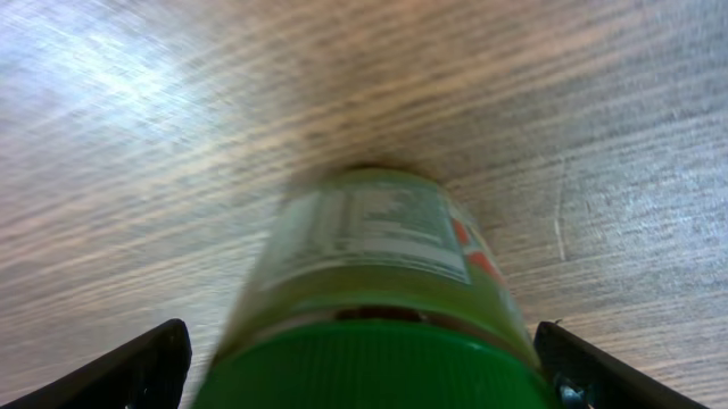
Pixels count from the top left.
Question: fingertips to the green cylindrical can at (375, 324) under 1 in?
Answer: No

